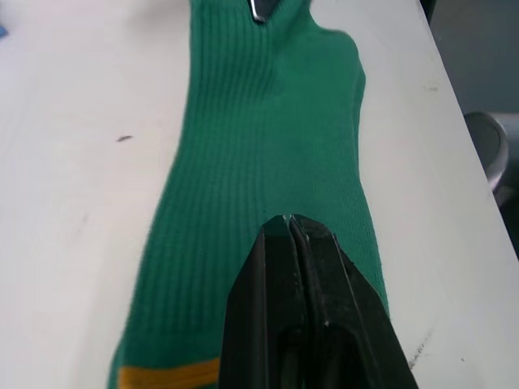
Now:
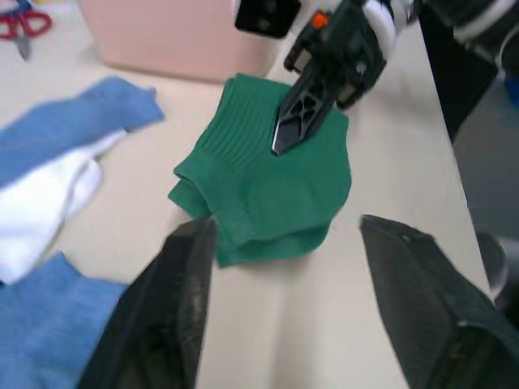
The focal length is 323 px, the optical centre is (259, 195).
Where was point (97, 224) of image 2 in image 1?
out of view
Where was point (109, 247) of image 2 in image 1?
out of view
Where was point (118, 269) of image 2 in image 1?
out of view
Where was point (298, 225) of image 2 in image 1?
moved
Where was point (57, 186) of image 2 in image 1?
out of view
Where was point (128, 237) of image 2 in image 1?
out of view
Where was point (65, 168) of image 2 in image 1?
out of view
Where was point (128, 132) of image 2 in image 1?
out of view
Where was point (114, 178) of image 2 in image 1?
out of view
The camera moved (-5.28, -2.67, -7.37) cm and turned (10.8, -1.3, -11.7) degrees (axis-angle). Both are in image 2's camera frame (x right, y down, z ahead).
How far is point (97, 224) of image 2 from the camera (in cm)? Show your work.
Same point in image 1: out of view, so can't triangulate
Depth by eye ≈ 22.3 cm
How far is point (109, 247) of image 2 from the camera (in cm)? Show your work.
Same point in image 1: out of view, so can't triangulate
Depth by eye ≈ 21.0 cm
